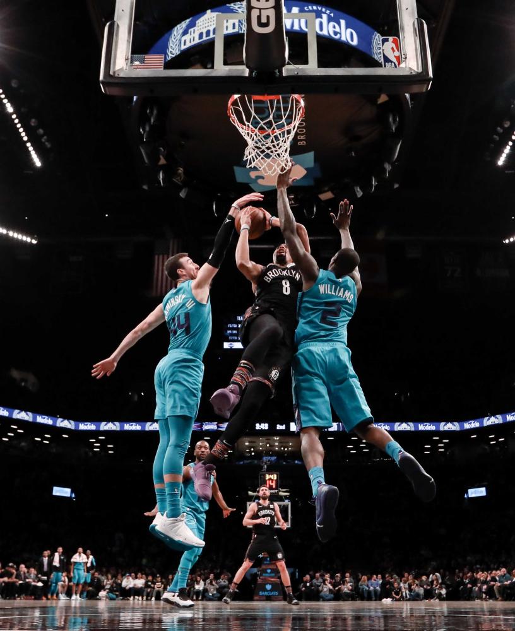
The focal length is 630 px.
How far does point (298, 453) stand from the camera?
91.9 ft

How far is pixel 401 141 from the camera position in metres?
9.79

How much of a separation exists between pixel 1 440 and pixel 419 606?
19.7m

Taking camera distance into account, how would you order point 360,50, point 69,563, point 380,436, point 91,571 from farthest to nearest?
point 69,563 > point 91,571 > point 360,50 > point 380,436

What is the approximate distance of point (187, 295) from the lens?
17.7 feet

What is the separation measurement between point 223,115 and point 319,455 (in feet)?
21.0

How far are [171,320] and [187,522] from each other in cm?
176

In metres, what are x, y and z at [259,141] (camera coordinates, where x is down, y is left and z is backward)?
(-2.13, -0.03, -7.70)

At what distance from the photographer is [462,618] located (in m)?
4.66

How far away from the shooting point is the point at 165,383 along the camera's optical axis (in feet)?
17.2

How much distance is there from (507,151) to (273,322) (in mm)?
10962

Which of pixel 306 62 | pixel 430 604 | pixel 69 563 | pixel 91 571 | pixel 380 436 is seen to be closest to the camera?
pixel 380 436

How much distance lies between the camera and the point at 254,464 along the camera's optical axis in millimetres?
26719

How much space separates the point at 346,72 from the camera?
5.02 meters

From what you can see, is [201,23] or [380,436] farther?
[201,23]

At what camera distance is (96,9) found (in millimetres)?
9078

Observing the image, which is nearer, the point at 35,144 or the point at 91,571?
the point at 35,144

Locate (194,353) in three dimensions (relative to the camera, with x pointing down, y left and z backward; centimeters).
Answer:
(32, 54, -534)

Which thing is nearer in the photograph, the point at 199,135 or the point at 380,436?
the point at 380,436

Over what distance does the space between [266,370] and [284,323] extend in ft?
1.75

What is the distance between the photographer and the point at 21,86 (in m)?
12.1

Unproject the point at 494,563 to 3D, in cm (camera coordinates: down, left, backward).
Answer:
(880, -840, -2231)

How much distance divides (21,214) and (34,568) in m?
11.0
